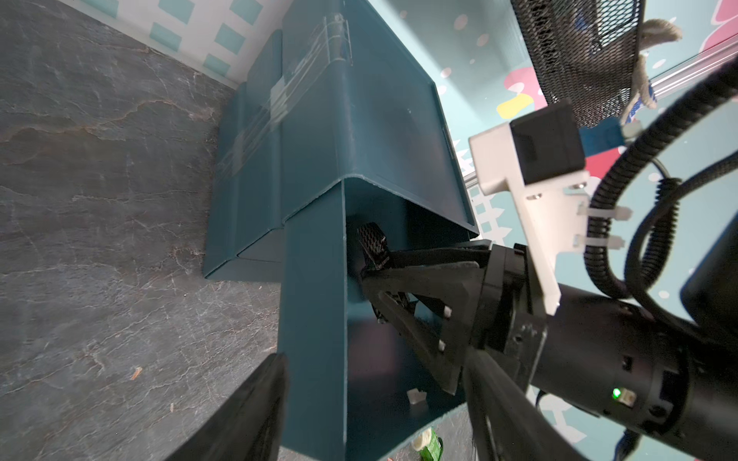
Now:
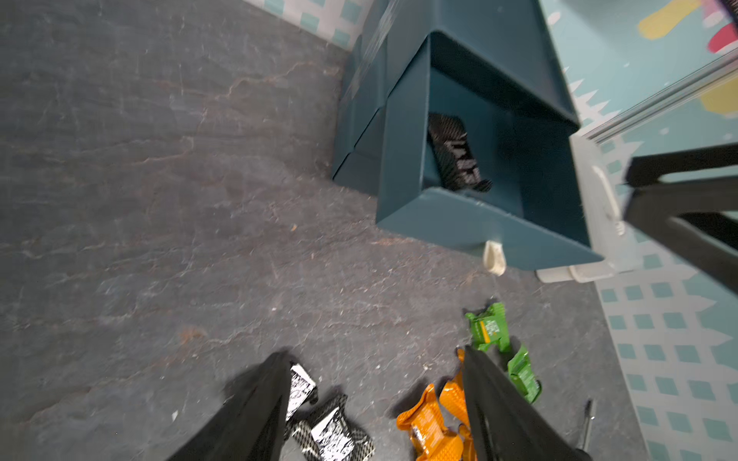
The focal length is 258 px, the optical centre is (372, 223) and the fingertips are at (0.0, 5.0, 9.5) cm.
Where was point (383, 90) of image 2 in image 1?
[280, 208]
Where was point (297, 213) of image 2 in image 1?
[142, 344]
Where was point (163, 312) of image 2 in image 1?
out of view
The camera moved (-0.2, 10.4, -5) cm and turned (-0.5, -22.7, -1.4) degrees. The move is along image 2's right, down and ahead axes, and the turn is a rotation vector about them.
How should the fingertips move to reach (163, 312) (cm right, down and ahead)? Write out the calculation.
Match in image 1: out of view, so can't triangulate
Depth ≈ 23.7 cm
Right of the camera ≈ -19.3 cm
Down from the camera ≈ 7.7 cm
Offset = (right, down, depth) - fingertips = (-19.3, 7.7, 23.7) - (0.0, 5.0, 9.5) = (-19.3, 2.7, 14.2) cm
Between the fingers? no
